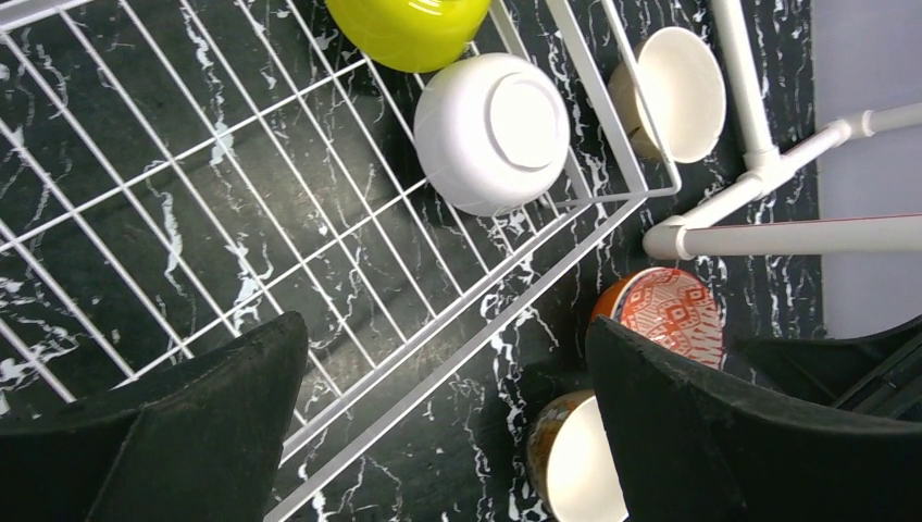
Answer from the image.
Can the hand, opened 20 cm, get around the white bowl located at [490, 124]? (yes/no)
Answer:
yes
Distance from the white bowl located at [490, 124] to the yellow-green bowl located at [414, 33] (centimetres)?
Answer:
7 cm
